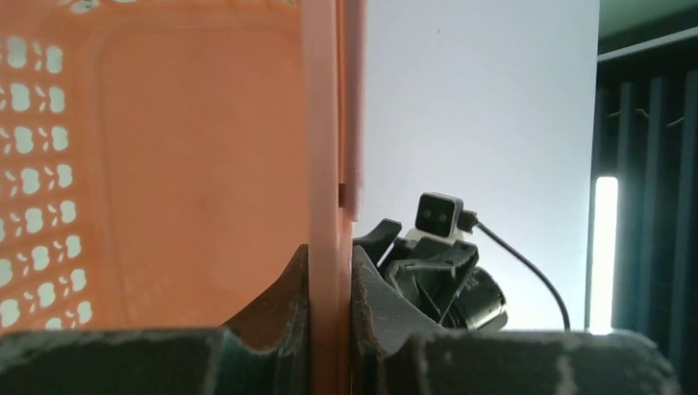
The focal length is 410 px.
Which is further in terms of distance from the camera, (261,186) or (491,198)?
(491,198)

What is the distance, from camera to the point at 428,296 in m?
0.342

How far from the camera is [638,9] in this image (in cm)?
156.0

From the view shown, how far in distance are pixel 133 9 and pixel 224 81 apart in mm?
61

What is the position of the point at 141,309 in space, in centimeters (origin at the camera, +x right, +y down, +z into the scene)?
(-13.3, 7.2, 25.7)

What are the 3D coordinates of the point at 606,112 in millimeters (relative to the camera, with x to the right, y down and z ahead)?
(1290, -425, 2106)

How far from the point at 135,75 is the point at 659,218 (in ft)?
6.988

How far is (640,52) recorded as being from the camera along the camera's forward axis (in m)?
1.821

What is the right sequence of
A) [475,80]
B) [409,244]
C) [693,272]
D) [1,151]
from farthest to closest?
[693,272] → [475,80] → [409,244] → [1,151]

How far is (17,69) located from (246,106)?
11.5cm

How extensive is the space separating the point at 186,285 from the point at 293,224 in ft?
0.255

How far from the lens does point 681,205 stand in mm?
1696

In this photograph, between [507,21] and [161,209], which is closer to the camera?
[161,209]

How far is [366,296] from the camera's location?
95mm

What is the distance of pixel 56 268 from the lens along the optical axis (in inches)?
8.78

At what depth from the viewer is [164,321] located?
25.8 centimetres

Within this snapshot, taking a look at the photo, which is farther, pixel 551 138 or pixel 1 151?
pixel 551 138

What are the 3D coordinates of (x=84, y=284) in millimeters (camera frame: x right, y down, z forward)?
(-160, 53, 242)

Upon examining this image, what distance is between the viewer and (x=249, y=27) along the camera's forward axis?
0.756 ft

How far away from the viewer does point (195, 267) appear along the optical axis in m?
0.251

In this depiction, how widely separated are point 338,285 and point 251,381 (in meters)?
0.050

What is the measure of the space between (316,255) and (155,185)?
19.3 centimetres

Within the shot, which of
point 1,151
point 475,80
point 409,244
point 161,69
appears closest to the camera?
point 1,151
